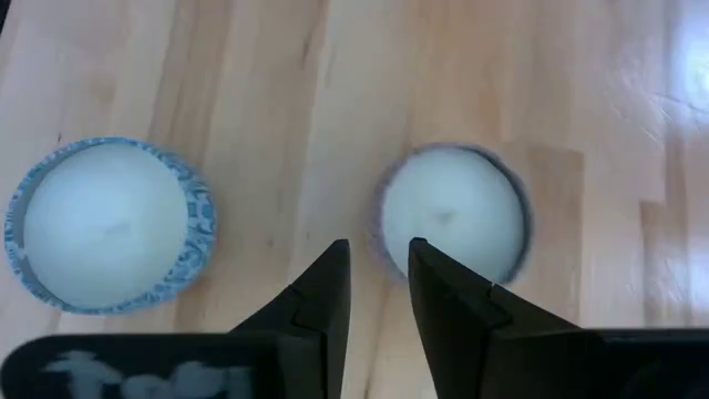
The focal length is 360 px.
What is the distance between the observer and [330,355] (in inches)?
2.57

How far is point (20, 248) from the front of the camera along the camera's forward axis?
11.6 cm

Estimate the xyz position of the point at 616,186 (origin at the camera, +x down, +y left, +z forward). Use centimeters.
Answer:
(-0.6, -13.0, 17.6)

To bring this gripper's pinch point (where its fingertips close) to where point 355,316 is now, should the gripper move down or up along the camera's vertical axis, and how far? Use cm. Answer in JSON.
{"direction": "down", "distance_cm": 3.2}

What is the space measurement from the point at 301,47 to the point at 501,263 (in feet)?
0.42

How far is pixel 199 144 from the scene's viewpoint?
15.9 cm

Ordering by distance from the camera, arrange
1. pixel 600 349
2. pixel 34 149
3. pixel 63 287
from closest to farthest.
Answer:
pixel 600 349 → pixel 63 287 → pixel 34 149

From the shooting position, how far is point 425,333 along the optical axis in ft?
0.30

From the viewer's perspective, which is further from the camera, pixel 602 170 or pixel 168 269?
pixel 602 170

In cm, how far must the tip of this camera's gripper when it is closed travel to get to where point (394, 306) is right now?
5.7

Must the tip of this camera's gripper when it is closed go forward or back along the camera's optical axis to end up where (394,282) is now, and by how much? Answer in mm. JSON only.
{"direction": "forward", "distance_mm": 50}

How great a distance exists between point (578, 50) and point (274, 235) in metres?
0.18

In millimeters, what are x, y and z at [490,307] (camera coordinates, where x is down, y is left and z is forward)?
(20, -25, 67)

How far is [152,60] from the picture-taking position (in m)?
0.16

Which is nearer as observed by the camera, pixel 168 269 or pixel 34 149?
pixel 168 269

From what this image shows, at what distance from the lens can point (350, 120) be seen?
168mm

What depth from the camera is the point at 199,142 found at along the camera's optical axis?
159mm

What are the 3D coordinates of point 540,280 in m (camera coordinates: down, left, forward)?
(0.038, -0.086, 0.166)

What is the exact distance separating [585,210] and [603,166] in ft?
0.08

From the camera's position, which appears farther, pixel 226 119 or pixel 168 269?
pixel 226 119

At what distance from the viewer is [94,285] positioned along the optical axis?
119 millimetres

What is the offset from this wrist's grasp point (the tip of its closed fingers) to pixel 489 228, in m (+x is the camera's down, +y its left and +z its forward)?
(-0.007, -0.041, 0.028)

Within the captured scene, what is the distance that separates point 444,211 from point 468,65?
85 millimetres

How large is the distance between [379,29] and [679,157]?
165mm

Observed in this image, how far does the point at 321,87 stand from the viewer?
0.554ft

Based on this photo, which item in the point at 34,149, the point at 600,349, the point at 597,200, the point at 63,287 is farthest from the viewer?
the point at 597,200

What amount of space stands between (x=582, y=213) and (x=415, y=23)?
0.402ft
